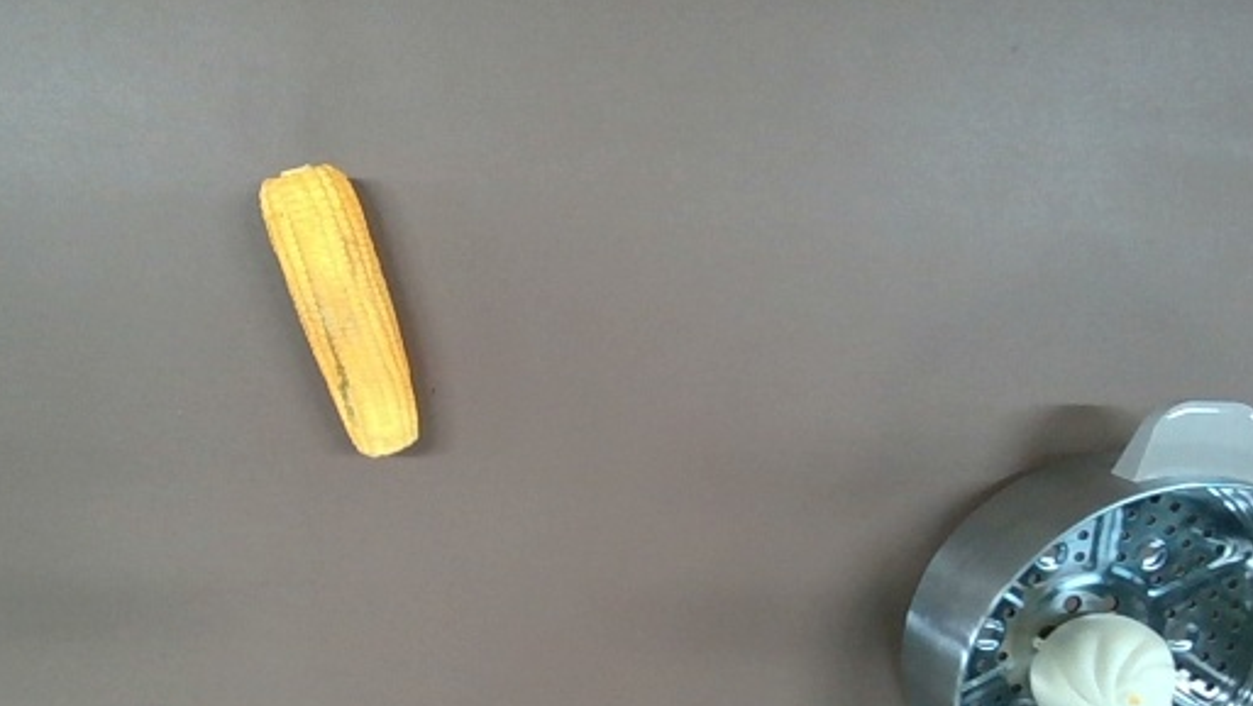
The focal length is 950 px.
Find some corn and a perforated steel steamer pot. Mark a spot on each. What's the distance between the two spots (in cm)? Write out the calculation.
Corn: at (311, 211), depth ≈ 47.1 cm
Perforated steel steamer pot: at (1173, 541), depth ≈ 56.1 cm
Gap in the image plane ≈ 52.3 cm
Depth gap = 56.1 - 47.1 = 9.0 cm
Total distance = √(gap in the image plane² + depth gap²) = √(52.3² + 9.0²) = 53.1 cm
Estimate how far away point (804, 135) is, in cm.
50.4
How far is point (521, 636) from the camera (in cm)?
58.0
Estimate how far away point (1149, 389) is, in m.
0.54
